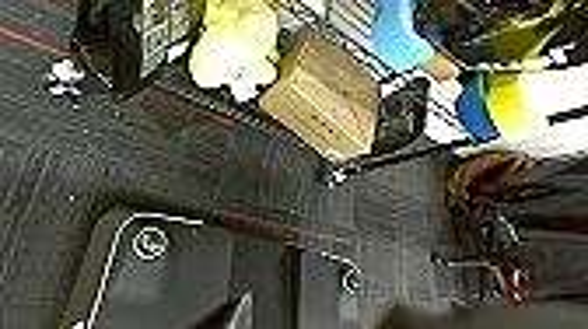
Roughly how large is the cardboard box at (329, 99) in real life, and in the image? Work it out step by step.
True size ≈ 32.5 cm
Opposite edges: (282, 62), (373, 134)
Size in pixels = √((373 - 282)² + (134 - 62)²) = 116 px
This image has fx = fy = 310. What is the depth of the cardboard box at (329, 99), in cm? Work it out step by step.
Depth = focal length · true size / size in pixels = 310 · 32.5 / 116 = 86.9 cm
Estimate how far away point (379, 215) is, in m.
1.368
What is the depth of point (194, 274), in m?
0.594
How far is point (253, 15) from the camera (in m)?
0.674
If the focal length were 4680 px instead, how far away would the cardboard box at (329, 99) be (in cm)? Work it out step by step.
Depth = focal length · true size / size in pixels = 4680 · 32.5 / 116 = 1311.2 cm
